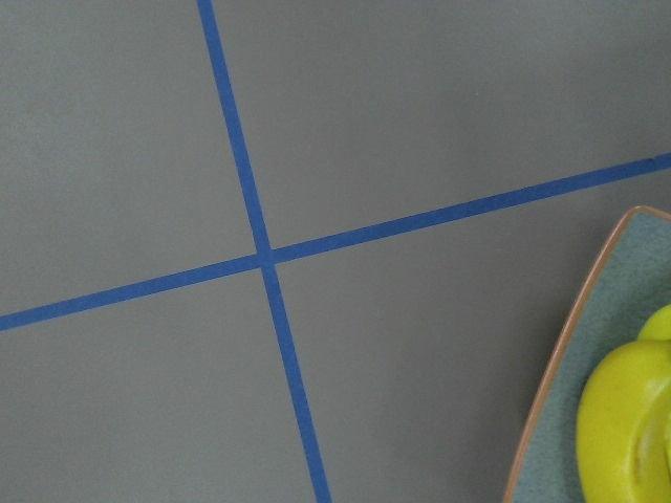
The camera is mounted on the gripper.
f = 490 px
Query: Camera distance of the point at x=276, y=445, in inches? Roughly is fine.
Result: 13 in
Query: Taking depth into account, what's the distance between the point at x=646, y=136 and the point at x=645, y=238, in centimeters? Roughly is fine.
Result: 10 cm
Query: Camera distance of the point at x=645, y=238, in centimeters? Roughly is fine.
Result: 26 cm
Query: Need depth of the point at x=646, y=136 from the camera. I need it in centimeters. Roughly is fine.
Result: 33 cm
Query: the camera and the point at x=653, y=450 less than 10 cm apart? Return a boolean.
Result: false
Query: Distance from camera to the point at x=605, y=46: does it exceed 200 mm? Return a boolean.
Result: true
